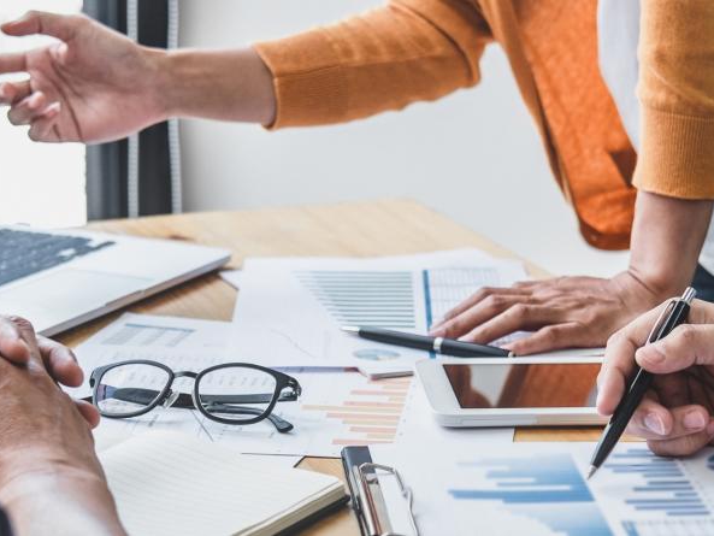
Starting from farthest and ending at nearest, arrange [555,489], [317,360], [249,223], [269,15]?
[269,15] → [249,223] → [317,360] → [555,489]

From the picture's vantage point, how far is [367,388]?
94 cm

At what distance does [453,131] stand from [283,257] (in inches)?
53.6

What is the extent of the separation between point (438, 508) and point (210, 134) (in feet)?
6.39

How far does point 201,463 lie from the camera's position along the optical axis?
762 millimetres

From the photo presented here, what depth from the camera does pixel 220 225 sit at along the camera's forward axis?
1556 millimetres

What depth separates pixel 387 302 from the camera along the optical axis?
1195mm

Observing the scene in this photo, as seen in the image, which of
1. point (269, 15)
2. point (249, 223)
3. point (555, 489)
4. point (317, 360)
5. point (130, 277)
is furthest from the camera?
point (269, 15)

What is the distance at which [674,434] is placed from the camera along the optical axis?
79cm

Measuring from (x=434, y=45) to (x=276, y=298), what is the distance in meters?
0.42

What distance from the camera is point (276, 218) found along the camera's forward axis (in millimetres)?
1596

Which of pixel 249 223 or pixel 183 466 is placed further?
pixel 249 223

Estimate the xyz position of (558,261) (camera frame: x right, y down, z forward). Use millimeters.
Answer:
(519, -16, 2888)

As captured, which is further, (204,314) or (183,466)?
(204,314)

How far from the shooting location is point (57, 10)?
2.18m

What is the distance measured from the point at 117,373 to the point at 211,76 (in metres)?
0.48

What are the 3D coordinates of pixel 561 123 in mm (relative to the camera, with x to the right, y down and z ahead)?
(254, -179, 1385)

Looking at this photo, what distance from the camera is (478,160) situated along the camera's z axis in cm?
271

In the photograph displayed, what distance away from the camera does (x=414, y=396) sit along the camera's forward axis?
92 centimetres

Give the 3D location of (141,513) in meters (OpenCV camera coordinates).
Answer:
(-0.13, 0.15, 0.69)

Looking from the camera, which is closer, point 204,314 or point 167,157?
point 204,314

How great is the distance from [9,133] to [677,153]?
1.55 meters

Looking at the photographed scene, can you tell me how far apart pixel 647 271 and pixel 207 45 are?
1.54 m
